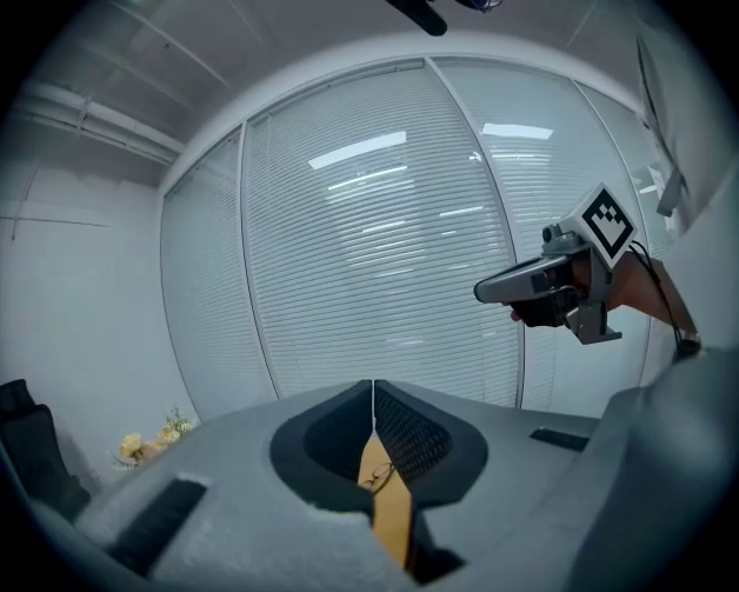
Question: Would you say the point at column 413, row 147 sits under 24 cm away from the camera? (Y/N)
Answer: N

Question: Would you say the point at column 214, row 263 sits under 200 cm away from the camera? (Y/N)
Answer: Y

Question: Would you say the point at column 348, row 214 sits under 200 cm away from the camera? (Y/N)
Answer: Y

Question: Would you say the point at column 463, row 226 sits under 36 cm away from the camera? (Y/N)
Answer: N

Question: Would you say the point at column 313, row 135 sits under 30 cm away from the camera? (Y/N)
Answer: N

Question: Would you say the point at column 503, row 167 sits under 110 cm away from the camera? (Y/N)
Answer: Y

